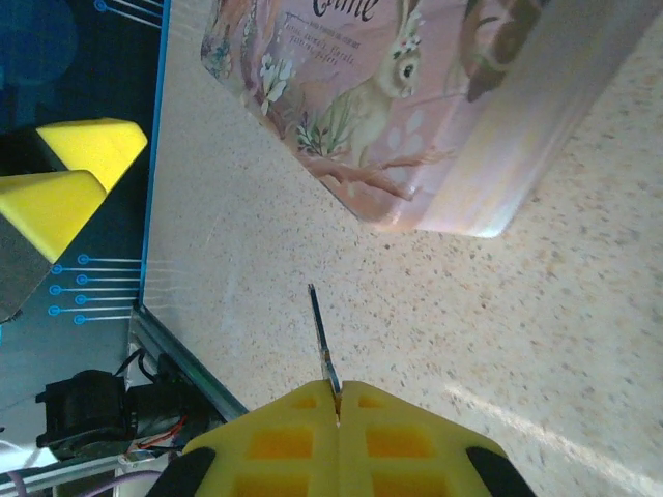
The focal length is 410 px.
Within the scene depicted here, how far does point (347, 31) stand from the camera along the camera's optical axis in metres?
0.175

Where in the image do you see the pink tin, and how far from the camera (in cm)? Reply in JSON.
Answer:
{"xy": [414, 104], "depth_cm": 14.3}

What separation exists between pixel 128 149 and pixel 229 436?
9.97 inches

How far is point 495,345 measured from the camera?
0.674 feet

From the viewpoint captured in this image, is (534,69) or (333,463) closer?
(333,463)

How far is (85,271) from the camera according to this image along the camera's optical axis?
0.722 metres

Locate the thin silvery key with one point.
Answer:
[322, 337]

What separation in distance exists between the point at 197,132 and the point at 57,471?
1.949ft

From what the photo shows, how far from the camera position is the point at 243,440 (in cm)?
6.7

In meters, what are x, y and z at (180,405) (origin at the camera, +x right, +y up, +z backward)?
(-0.187, -0.188, -0.496)

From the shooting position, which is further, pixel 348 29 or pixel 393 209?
pixel 348 29

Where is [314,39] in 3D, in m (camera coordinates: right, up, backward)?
(-0.009, 0.102, -0.194)

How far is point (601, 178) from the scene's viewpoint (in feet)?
0.563

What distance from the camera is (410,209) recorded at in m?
0.150

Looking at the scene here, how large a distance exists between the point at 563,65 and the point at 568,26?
1.4 cm

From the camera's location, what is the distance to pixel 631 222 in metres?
0.163

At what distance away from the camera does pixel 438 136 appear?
5.32 inches

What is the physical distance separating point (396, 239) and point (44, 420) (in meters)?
0.418

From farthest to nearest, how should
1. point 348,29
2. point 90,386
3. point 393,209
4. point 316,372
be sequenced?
point 90,386
point 316,372
point 348,29
point 393,209
